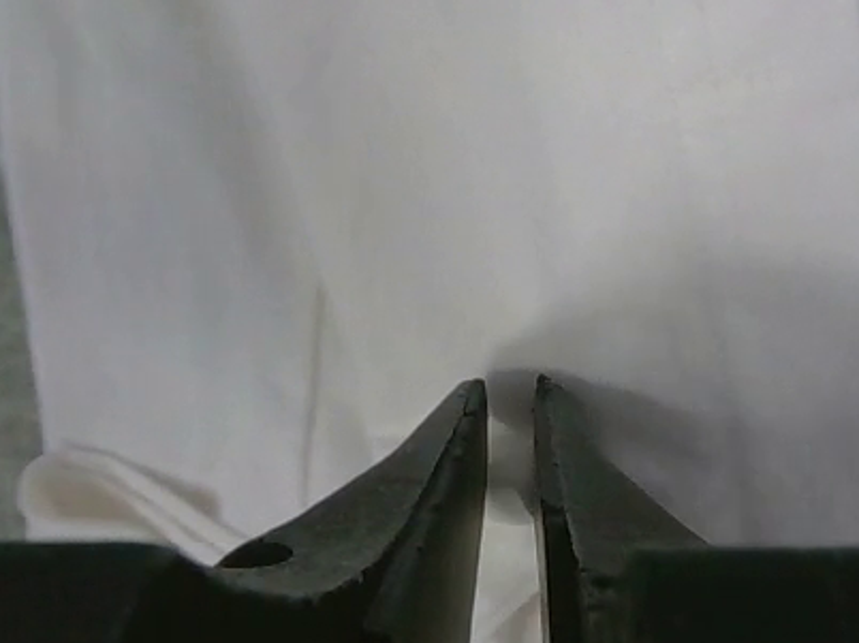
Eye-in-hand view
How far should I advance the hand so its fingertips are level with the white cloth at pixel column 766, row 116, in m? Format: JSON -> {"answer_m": 0.018}
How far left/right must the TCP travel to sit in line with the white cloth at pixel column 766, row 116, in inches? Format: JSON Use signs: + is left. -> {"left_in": -1.5}
